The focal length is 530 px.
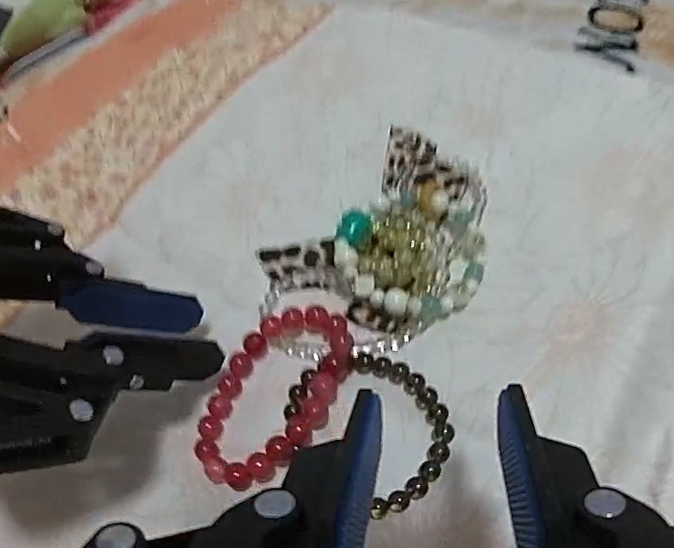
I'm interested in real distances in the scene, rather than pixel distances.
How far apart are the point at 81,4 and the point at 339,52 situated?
1.419 ft

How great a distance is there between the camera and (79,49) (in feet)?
1.39

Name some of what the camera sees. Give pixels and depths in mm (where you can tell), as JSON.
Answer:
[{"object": "dark brown bead bracelet", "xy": [443, 432]}, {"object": "leopard-print ribbon", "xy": [408, 161], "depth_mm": 258}, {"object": "red bead bracelet", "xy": [225, 389]}]

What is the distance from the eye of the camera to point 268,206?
268mm

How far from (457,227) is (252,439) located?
0.392 ft

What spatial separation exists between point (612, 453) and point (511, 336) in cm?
5.9

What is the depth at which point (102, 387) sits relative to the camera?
0.488 ft

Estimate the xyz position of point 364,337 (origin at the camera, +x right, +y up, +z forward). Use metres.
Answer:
(0.011, -0.025, 0.210)

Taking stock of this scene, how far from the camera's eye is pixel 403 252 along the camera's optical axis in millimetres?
211

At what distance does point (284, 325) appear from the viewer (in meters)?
0.22

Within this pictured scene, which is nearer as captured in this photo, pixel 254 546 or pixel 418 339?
pixel 254 546

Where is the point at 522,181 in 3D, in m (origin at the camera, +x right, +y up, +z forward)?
(0.085, 0.044, 0.233)

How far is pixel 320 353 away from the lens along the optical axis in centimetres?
21.0

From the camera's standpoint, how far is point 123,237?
279mm

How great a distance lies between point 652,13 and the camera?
11.72 inches

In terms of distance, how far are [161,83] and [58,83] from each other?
0.11m

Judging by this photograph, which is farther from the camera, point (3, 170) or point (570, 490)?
point (3, 170)

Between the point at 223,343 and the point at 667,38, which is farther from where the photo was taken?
the point at 667,38
